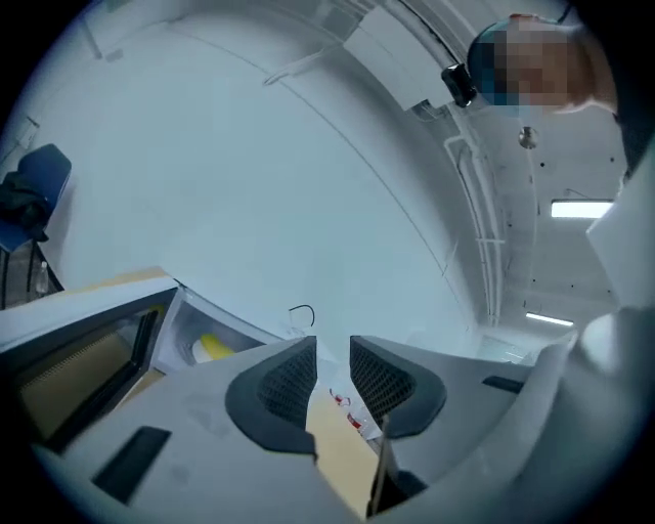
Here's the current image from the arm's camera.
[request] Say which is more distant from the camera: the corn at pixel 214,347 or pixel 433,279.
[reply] pixel 433,279
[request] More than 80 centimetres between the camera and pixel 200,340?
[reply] no
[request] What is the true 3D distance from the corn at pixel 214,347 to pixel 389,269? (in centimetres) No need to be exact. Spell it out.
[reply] one hundred seventeen centimetres
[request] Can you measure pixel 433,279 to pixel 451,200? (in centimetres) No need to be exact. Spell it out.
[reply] one hundred twelve centimetres
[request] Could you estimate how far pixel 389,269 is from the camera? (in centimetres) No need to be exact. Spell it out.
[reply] one hundred eighteen centimetres
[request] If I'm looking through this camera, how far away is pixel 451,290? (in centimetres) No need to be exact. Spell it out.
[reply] one hundred seventy-nine centimetres
